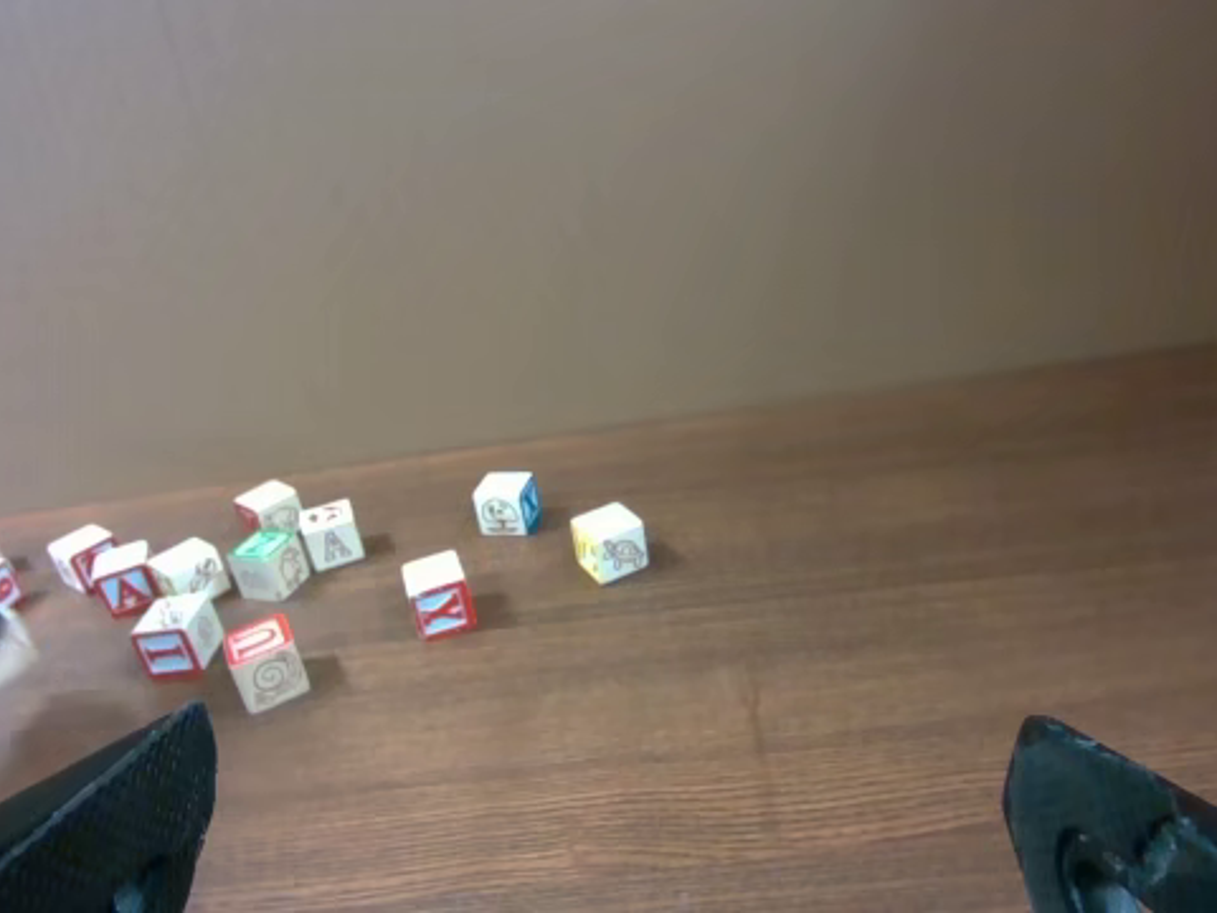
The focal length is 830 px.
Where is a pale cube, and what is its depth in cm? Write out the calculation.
Pixel: (267, 559)
Edge pixels: (236, 583), (299, 551)
Size in pixels = sqrt((299 - 236)^2 + (583 - 551)^2) = 71 px
Real size: about 4.0 cm
Depth = focal length * real size / size in pixels = 830 * 4.0 / 71 = 46.8 cm
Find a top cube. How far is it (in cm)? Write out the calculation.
Pixel: (508, 490)
Edge pixels: (475, 503), (538, 503)
Size in pixels = 538 - 475 = 63 px
Real size: about 3.9 cm
Depth = focal length * real size / size in pixels = 830 * 3.9 / 63 = 51.4 cm
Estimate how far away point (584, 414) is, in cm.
64.2
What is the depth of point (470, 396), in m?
0.63
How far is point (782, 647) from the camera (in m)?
0.39
